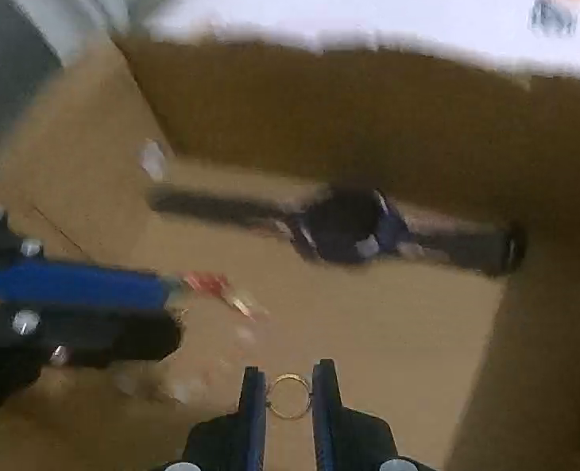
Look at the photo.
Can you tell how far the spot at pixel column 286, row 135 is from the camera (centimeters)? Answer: 26.9 centimeters.
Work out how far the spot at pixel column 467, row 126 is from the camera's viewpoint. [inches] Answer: 8.0 inches.
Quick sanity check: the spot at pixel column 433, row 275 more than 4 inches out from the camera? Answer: Yes.
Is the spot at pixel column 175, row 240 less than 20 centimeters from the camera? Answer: No.
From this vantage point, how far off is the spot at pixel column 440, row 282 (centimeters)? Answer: 24.4 centimeters.
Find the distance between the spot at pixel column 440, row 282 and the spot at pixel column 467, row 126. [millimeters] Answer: 83 millimeters.
